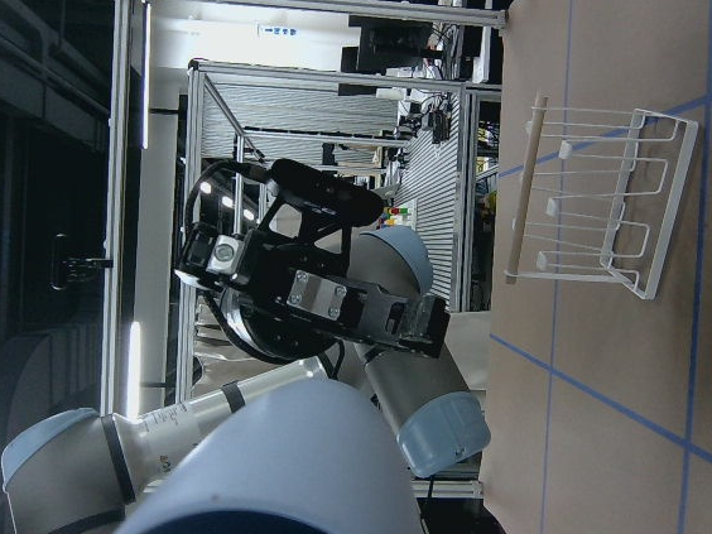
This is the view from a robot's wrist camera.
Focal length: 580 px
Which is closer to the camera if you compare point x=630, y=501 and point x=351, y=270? Point x=351, y=270
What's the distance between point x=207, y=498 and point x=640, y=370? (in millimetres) About 782 mm
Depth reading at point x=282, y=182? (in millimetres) About 379 mm
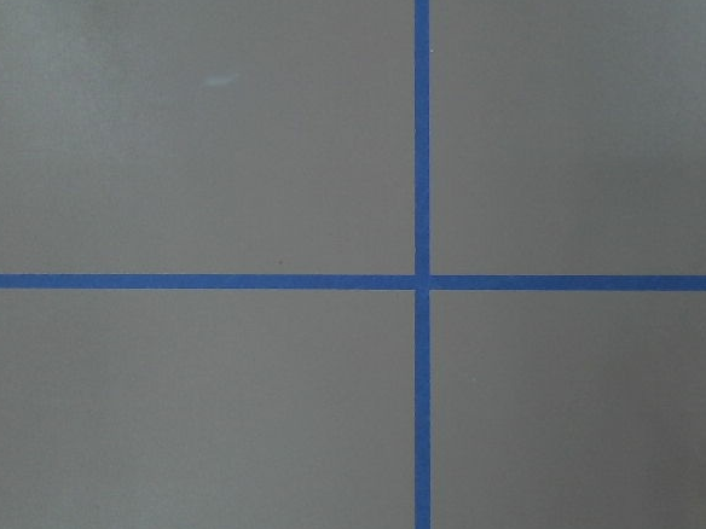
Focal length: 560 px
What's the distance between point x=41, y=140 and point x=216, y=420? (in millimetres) About 240 mm
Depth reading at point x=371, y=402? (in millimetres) About 377 mm
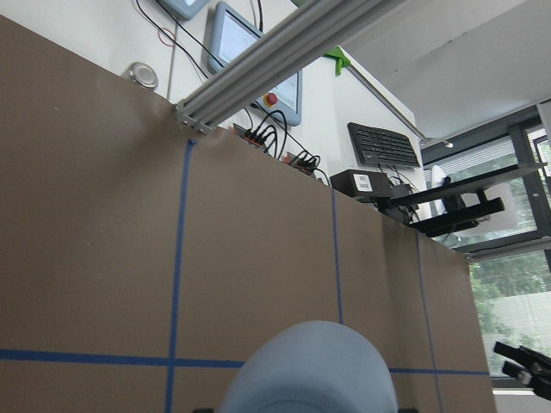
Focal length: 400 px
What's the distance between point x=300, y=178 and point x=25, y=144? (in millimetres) About 525 mm
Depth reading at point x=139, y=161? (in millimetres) About 593 mm
